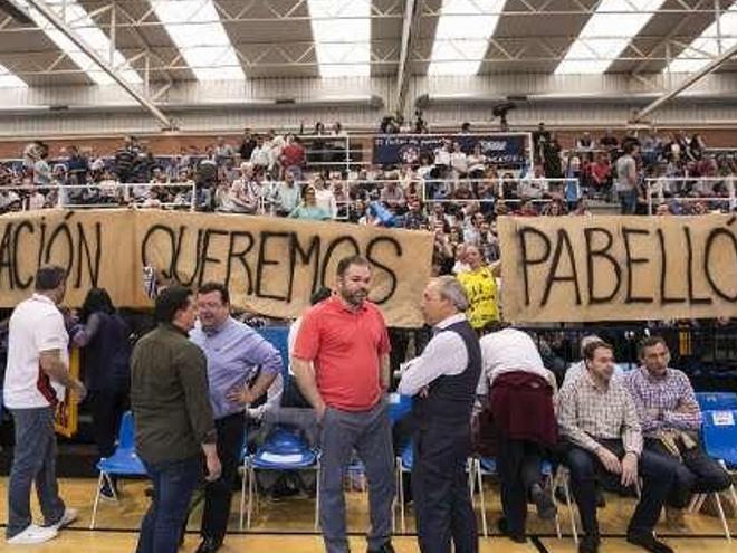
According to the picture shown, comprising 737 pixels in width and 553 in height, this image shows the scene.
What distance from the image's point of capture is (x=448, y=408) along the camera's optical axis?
430cm

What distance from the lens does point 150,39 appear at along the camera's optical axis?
66.9 feet

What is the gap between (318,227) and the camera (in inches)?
283

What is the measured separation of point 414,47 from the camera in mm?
21019

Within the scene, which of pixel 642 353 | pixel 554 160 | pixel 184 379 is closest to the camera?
pixel 184 379

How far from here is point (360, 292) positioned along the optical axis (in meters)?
4.41

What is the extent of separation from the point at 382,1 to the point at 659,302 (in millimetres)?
13553

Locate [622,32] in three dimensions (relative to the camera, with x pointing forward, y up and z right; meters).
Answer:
(20.89, 6.79, 7.06)

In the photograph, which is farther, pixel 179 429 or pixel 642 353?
pixel 642 353

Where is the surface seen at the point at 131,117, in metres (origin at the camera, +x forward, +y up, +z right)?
(24.60, 5.44, -8.14)

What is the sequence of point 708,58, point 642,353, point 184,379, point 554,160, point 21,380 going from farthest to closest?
point 708,58 > point 554,160 > point 642,353 > point 21,380 > point 184,379

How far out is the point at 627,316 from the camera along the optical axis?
23.3 ft

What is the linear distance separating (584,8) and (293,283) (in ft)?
49.7

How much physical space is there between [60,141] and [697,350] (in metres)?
22.0

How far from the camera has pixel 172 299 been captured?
405 centimetres

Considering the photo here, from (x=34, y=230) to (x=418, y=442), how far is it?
4.93 metres

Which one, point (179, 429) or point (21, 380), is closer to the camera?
point (179, 429)

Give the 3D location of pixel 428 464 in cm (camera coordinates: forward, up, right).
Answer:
(430, -110, 35)

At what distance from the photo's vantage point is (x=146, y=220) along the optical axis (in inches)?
280

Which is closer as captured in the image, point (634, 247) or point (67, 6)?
point (634, 247)

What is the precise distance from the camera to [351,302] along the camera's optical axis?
14.5 feet

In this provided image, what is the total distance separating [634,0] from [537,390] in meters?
16.6

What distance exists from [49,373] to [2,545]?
1.40 metres
